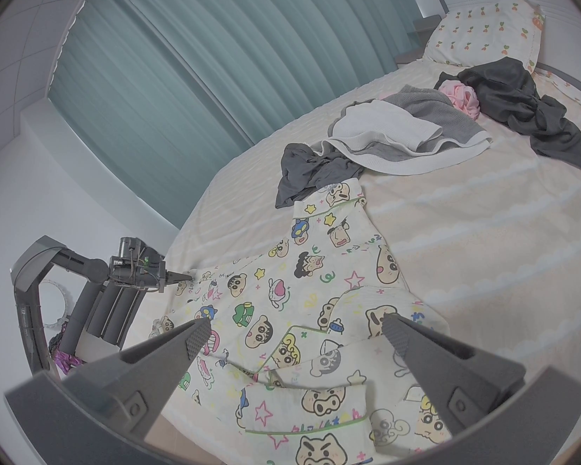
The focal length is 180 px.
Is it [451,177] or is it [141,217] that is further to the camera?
[141,217]

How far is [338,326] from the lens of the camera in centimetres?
20.4

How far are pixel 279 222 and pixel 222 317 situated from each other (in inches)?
9.49

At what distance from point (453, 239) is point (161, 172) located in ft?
7.399

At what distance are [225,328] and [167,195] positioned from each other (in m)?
2.150

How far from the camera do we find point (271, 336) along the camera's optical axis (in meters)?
0.251

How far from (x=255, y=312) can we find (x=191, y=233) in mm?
667

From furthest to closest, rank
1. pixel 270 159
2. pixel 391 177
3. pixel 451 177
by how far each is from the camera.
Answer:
pixel 270 159 → pixel 391 177 → pixel 451 177

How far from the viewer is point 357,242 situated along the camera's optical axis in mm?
267

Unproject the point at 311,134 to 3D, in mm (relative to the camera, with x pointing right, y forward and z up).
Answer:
(88, 706, 411)

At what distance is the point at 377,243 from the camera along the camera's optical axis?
0.805 feet

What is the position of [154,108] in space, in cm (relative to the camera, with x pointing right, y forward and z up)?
(-119.6, 116.2, 108.2)

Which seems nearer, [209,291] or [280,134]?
[209,291]

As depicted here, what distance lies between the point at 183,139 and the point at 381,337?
1.901 m

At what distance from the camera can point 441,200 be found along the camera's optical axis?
8.57 inches

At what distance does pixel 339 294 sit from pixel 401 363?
0.117 metres

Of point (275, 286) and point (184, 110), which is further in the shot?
point (184, 110)

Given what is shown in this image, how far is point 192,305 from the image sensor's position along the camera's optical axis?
0.404 metres

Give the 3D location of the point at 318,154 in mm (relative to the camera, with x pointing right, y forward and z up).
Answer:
(66, 410, 186)

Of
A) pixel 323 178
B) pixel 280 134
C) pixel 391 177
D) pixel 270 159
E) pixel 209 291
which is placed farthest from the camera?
pixel 280 134

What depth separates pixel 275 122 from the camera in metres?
1.316

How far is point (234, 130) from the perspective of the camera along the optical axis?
1.363 metres

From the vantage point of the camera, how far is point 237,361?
239 mm
